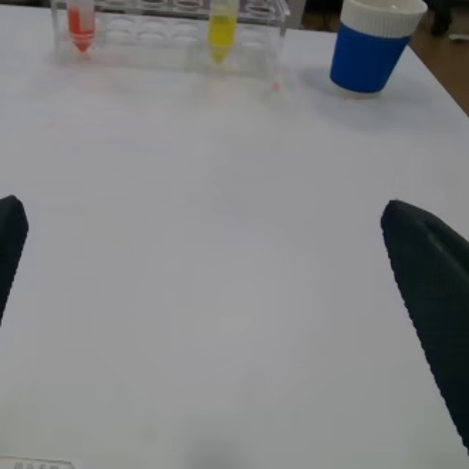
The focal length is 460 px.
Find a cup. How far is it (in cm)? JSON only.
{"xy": [383, 13], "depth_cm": 42.1}
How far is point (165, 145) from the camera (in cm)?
40.6
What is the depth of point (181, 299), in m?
0.285
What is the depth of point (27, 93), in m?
0.460
